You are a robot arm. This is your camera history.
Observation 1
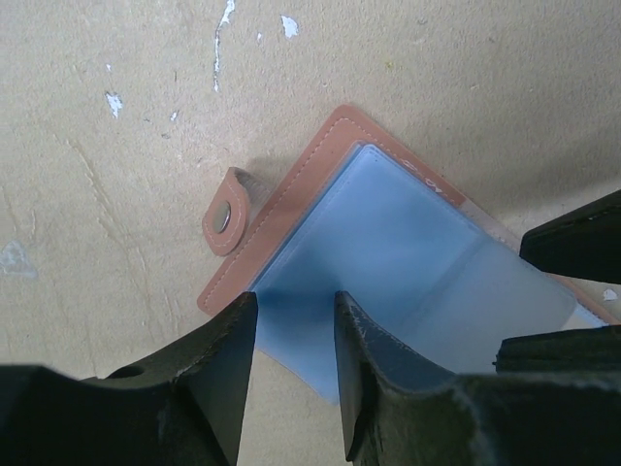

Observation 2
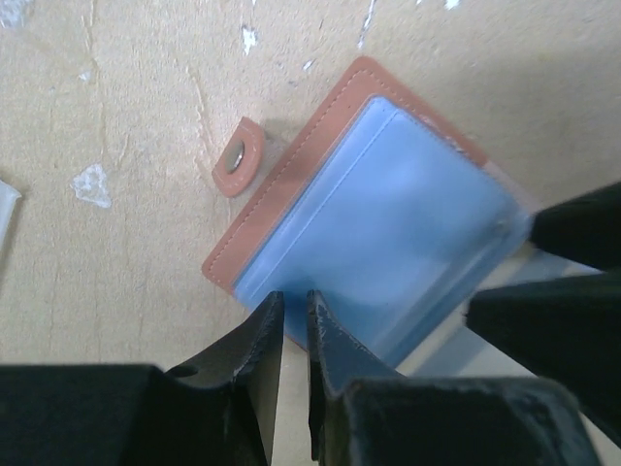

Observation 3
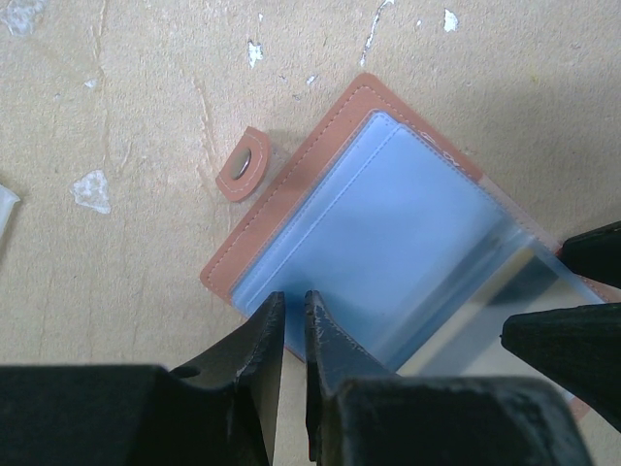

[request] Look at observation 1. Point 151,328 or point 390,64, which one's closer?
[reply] Weighing point 390,64 against point 151,328 for camera distance, the nearer is point 390,64.
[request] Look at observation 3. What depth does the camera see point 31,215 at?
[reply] The range from the camera to point 31,215 is 155 millimetres.
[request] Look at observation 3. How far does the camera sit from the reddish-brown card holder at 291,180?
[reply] Seen from the camera, the reddish-brown card holder at 291,180 lies at a depth of 145 millimetres.
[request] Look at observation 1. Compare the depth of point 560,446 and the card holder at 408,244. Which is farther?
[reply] Ranking point 560,446 and the card holder at 408,244 by depth, the farther comes out as the card holder at 408,244.
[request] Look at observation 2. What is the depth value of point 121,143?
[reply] Point 121,143 sits 146 millimetres from the camera.
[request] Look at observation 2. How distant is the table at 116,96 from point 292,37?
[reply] The actual distance between point 292,37 and the table at 116,96 is close to 70 millimetres.
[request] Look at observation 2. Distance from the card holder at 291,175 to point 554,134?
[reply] Going straight from point 554,134 to the card holder at 291,175 covers 96 millimetres.
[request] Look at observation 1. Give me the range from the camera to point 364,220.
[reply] The camera sees point 364,220 at a depth of 142 millimetres.
